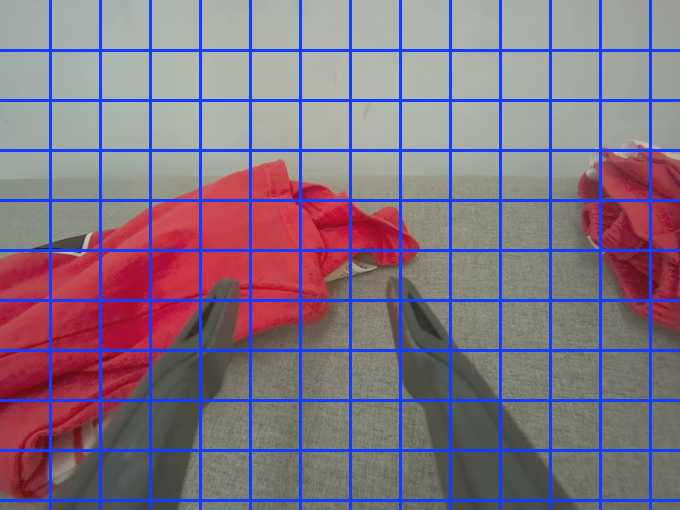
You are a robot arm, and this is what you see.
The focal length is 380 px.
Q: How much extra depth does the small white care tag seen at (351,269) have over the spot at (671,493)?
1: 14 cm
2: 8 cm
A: 2
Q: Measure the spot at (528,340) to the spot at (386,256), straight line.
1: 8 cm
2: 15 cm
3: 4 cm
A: 1
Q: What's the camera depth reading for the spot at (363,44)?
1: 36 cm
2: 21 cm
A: 1
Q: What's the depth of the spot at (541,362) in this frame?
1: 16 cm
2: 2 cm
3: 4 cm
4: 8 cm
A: 1
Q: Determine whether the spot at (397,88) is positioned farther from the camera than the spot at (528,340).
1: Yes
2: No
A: 1
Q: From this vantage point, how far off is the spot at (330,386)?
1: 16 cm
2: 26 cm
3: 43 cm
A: 1
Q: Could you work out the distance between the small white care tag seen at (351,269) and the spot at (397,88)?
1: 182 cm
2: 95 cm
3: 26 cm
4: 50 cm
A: 3
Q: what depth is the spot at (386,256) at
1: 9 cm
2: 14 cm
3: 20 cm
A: 3
